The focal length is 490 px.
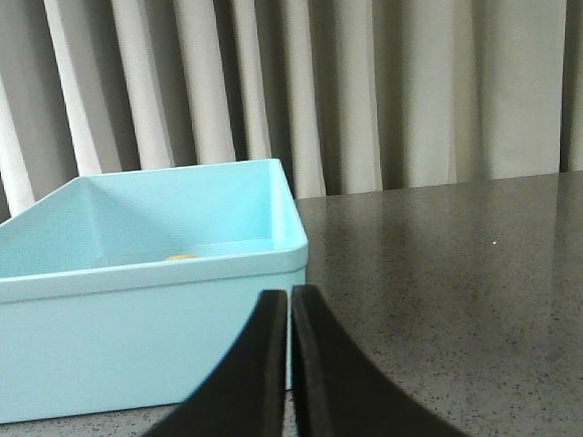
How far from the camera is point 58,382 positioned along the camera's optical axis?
1.030ft

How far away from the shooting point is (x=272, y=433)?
7.4 cm

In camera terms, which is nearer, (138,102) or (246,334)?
(246,334)

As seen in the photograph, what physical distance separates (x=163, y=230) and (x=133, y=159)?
244mm

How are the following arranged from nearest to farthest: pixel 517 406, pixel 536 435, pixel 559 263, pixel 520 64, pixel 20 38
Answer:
pixel 536 435
pixel 517 406
pixel 559 263
pixel 20 38
pixel 520 64

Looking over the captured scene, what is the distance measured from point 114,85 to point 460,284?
0.577m

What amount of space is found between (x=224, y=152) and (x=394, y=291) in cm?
39.5

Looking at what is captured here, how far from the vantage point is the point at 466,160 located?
81.4cm

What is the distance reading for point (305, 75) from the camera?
731 mm

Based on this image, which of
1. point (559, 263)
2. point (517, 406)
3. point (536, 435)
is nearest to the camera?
point (536, 435)

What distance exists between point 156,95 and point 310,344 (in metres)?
0.695

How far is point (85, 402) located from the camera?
0.321 metres

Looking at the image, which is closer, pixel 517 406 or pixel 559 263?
pixel 517 406

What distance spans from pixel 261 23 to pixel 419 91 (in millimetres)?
261

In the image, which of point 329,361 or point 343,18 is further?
point 343,18

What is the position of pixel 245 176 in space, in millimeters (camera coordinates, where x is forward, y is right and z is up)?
(590, -55, 51)

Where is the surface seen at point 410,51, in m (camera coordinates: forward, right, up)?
(0.736, 0.180, 0.253)

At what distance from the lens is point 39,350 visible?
30.4 cm

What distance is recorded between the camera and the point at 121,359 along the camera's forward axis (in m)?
0.311

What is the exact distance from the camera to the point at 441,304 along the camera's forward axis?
428 mm

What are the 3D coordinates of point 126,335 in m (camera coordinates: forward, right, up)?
(0.305, -0.100, -0.070)

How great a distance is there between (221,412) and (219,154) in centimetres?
70.4

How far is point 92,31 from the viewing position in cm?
70.8
